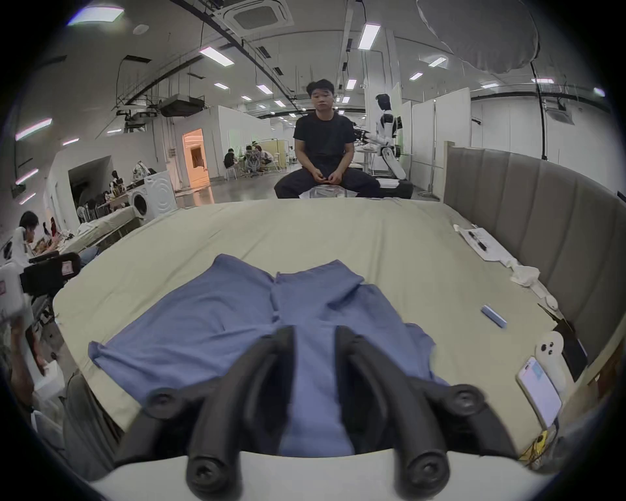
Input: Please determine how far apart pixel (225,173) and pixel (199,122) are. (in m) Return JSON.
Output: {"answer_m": 2.40}
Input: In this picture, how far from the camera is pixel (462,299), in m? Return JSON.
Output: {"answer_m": 0.30}
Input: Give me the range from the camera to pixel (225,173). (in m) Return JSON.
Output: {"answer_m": 5.94}
